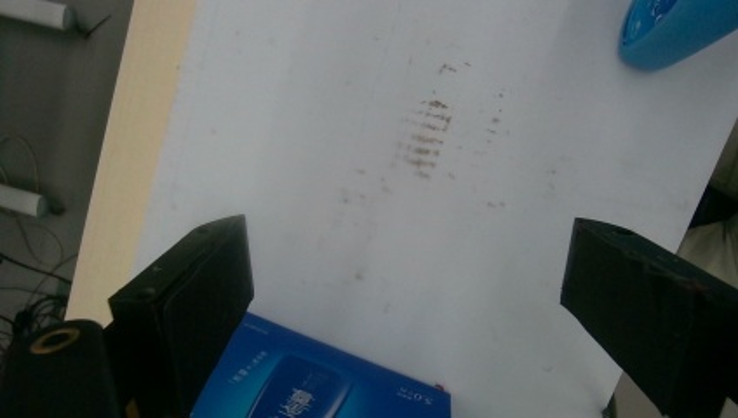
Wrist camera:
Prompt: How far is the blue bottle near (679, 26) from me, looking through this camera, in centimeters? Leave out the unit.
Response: 24.7

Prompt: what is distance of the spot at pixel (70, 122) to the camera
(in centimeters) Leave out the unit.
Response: 115.9

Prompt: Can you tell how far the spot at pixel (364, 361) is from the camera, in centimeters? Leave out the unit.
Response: 37.6

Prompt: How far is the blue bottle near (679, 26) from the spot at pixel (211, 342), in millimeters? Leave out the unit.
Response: 326

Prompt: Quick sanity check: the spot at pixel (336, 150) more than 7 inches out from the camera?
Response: yes

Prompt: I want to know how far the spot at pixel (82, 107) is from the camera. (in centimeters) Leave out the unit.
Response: 114.7

